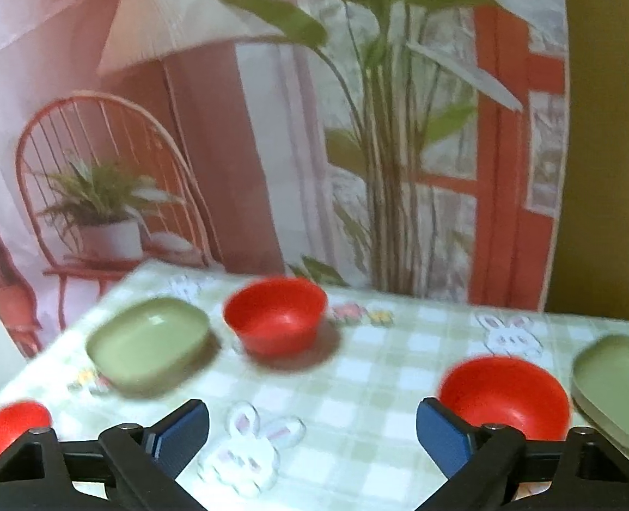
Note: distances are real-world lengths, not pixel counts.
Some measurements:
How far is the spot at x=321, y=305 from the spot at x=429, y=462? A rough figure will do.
0.22 metres
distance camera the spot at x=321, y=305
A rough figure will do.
0.46 metres
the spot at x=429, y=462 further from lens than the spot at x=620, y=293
nope
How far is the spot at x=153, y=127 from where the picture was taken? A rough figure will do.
0.56 metres
